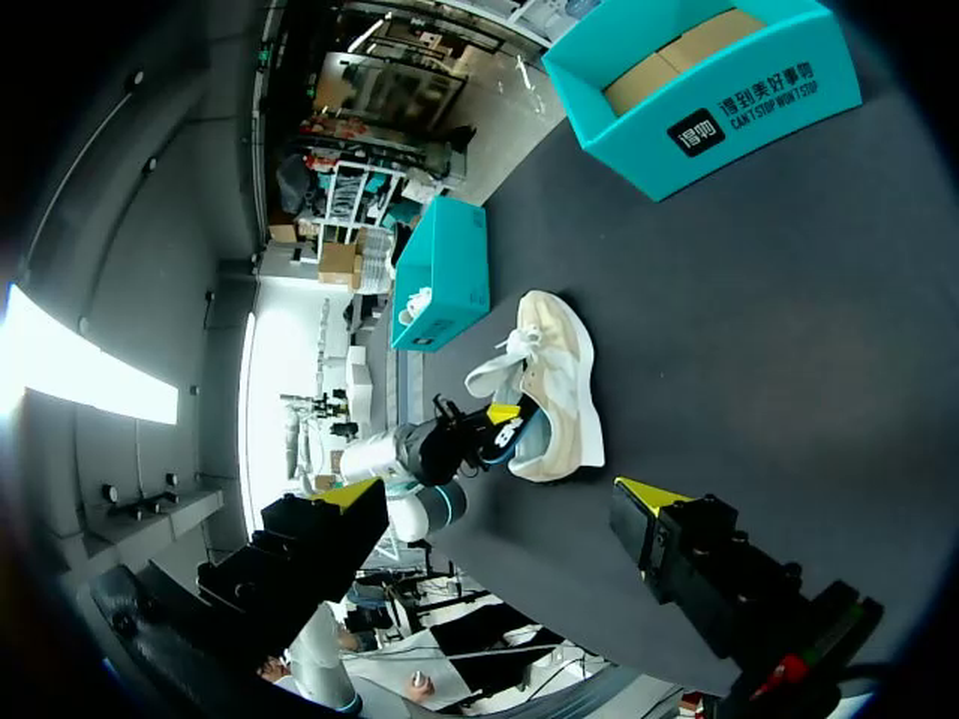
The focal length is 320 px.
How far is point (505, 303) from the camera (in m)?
0.64
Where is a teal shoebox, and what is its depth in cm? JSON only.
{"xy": [444, 261], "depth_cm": 64.4}
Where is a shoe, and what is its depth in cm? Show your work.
Position in the image: (544, 370)
Endpoints: (473, 393), (589, 381)
Apparent size = sqrt((589 - 473)**2 + (393 - 381)**2) = 117 px
Actual size ~ 15.9 cm
Distance = focal length * actual size / apparent size = 320 * 15.9 / 117 = 43.5 cm
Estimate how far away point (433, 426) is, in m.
0.44
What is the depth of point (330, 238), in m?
3.98
